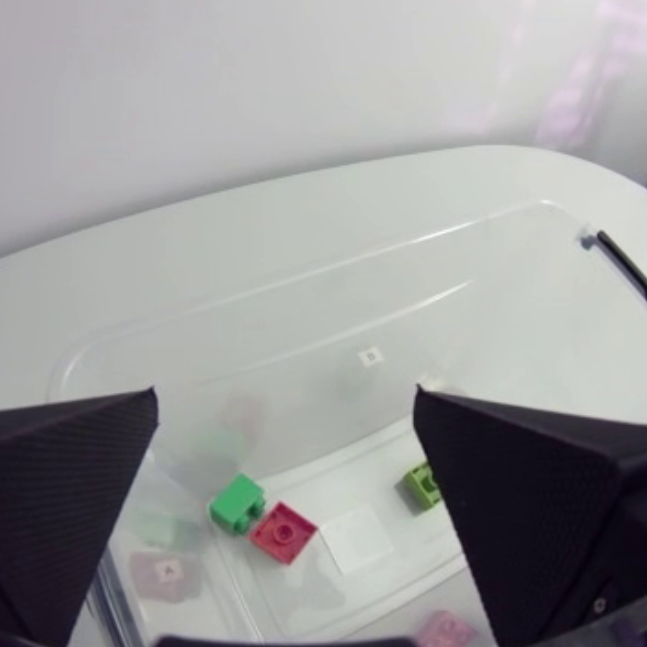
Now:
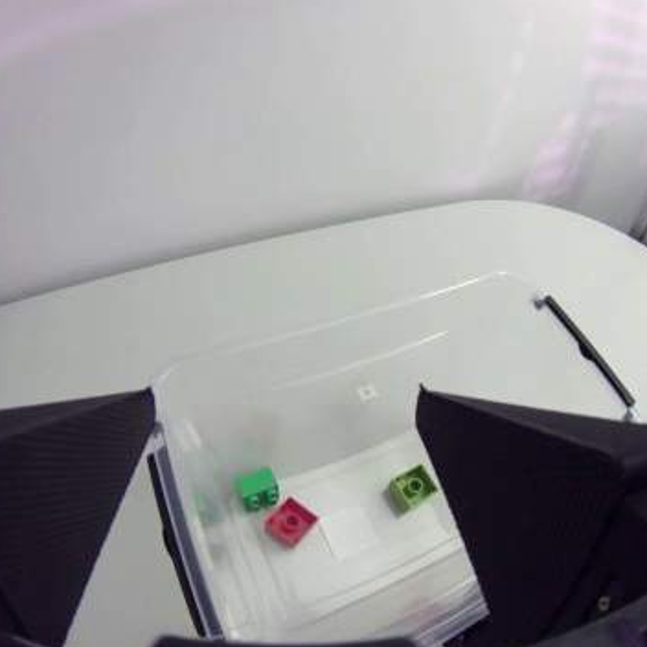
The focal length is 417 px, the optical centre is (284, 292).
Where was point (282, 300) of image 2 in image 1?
[270, 253]
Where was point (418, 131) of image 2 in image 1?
[422, 65]
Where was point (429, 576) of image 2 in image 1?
[455, 586]
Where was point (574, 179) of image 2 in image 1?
[589, 130]
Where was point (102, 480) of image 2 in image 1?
on the gripper
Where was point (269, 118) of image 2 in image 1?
[249, 46]
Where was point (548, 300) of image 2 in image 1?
[601, 236]
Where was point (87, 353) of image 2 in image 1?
[46, 324]
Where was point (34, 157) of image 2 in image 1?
out of view
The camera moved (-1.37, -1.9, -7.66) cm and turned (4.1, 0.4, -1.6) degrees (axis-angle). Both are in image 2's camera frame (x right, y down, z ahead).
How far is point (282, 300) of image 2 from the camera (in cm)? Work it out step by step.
Same point in image 1: (270, 253)
Lens distortion: small
Corrected for the turn = (270, 253) rotated by (-4.1, -0.4, 1.6) degrees = (268, 283)
Parallax in y = 283 - 300 = -17 px
Pixels from centre = 283 - 292 = -9 px
Depth = (focal length · move down - pixels from centre · move ahead) / parallax = (417 · (-1.9) - (-9) · (-7.66)) / (-17) = (-792.3 - 68.94) / (-17) = -861.24 / (-17) = 50.7 cm
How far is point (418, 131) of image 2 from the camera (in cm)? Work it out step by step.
Same point in image 1: (422, 65)
Lens distortion: too large to triangulate
Depth ≈ 56.7 cm
